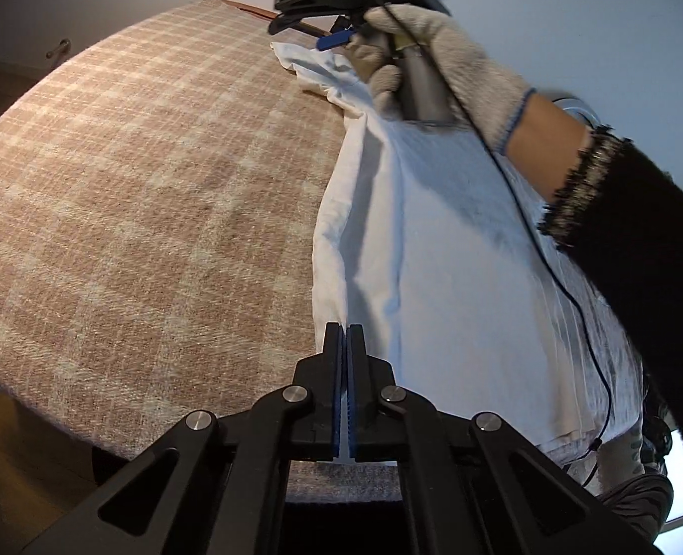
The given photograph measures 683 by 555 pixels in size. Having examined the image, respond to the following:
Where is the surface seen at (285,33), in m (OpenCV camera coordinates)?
(-0.095, -0.408, 0.389)

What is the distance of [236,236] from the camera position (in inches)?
7.62

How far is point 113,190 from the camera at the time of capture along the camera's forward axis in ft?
0.519

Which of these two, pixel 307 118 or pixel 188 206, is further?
pixel 307 118

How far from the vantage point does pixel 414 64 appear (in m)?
0.185

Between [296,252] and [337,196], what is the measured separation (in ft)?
0.169

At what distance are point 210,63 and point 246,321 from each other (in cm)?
30.1

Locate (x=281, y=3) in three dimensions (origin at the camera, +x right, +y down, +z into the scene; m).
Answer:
(-0.052, -0.232, 0.179)

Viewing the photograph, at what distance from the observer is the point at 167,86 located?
0.218 m

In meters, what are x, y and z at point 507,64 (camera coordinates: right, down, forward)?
(0.346, -0.433, 0.448)

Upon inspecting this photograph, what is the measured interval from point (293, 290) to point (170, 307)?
0.079 m

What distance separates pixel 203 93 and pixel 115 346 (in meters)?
0.243

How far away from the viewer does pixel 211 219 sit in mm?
190

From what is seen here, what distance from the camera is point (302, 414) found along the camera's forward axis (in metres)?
0.076

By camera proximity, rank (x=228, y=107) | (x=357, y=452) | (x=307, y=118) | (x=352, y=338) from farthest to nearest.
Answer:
(x=307, y=118), (x=228, y=107), (x=352, y=338), (x=357, y=452)

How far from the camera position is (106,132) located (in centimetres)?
16.8

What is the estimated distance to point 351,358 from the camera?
10.1cm

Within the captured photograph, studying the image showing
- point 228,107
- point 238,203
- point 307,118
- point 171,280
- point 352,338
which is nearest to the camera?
point 352,338

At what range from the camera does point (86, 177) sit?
15.0cm

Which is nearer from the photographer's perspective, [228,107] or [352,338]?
[352,338]

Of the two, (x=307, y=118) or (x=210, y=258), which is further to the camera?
(x=307, y=118)

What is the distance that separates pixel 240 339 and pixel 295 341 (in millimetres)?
33

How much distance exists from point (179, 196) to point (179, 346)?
4.04 inches
